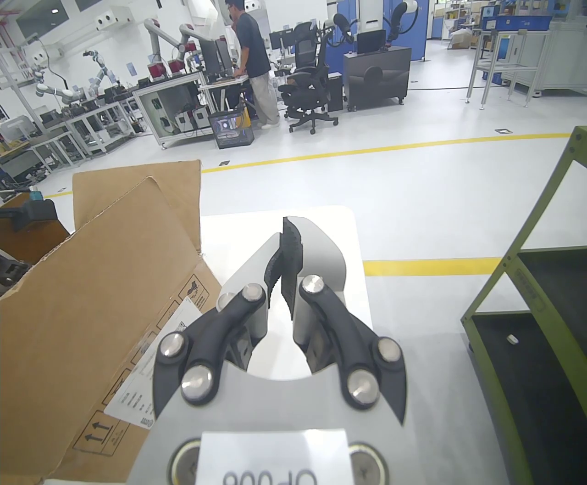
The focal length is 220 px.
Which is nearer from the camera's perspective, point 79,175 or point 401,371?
point 401,371

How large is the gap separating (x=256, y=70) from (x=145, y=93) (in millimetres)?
1741

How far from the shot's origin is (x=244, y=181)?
7.016ft

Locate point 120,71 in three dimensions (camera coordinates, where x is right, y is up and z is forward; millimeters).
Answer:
(-3643, 3642, 4543)

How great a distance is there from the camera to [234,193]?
2.00 meters

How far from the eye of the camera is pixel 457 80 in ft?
10.45

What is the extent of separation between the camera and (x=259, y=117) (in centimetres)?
318.6

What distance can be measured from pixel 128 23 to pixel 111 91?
1.80 m

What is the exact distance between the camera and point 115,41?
431.2 cm

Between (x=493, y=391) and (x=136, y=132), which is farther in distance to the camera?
(x=136, y=132)

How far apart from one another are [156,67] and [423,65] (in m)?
4.94

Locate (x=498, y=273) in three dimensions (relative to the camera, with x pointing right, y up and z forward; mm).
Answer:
(602, -105, 576)

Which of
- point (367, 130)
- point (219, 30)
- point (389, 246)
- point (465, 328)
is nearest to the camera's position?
point (465, 328)

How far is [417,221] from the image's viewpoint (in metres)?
1.30

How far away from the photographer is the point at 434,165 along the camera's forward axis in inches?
67.29

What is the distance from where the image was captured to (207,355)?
6.4cm

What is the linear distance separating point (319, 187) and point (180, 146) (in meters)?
2.75

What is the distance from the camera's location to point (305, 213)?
56.5cm

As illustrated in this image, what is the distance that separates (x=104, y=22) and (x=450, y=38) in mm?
7668

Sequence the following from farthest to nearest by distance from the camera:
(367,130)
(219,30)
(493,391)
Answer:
(219,30) > (367,130) > (493,391)

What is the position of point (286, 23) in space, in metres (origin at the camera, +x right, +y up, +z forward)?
(0.031, 4.355, 4.217)

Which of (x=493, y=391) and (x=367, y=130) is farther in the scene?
(x=367, y=130)

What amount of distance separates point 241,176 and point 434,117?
2304mm
